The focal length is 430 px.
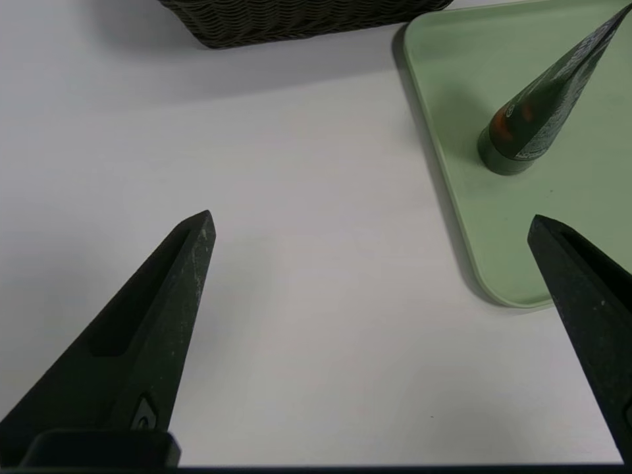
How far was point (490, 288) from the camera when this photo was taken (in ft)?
0.986

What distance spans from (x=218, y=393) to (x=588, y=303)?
247 mm

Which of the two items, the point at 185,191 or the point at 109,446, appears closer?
the point at 109,446

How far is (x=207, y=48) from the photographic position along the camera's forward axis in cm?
37.0

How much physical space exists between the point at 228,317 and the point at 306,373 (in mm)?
67

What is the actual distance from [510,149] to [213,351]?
0.255 m

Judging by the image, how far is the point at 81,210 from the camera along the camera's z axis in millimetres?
323

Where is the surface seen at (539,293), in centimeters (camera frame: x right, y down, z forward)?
(16.7, 4.3, 30.7)

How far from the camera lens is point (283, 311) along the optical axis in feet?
0.991

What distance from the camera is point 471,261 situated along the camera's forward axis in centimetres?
31.0

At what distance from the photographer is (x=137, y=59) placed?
0.365m

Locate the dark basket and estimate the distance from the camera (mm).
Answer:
[287,19], 342 mm

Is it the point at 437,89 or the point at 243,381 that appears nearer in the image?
the point at 243,381

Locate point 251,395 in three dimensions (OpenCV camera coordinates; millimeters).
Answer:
(-43, 106, 285)

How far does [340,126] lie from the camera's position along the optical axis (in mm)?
349

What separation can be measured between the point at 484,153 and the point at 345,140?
0.111 meters

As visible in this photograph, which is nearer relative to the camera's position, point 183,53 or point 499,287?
point 499,287

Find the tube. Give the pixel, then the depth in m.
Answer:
[537, 111], 0.258 m

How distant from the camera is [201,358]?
0.292m
